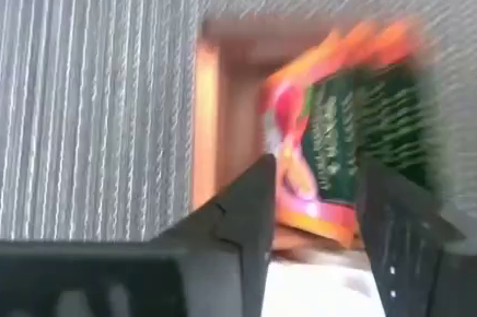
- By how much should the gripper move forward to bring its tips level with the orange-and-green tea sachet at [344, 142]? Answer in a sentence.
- The orange-and-green tea sachet at [344, 142] lies ahead of the gripper tips, along the gripper axis, by 0.7 in.
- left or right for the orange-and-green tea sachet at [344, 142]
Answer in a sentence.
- Measured against the claw, the orange-and-green tea sachet at [344, 142] lies right.
